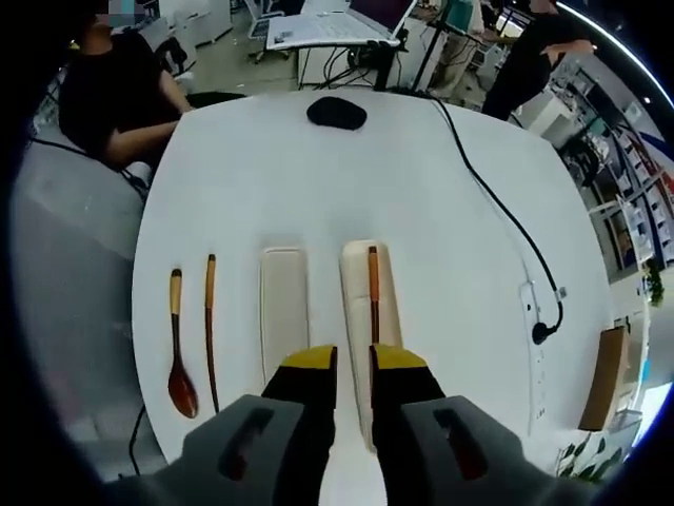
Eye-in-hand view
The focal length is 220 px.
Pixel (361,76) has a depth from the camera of 171.0 cm.
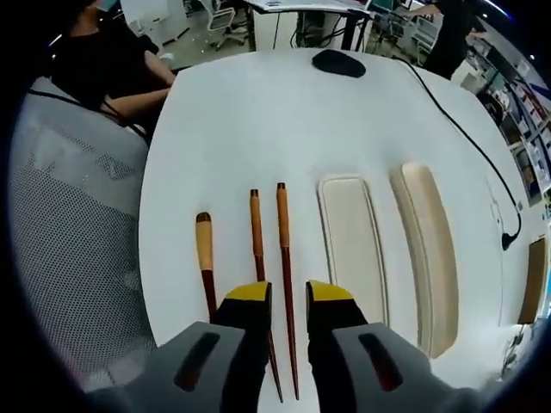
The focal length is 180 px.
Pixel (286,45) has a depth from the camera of 138.2 cm.
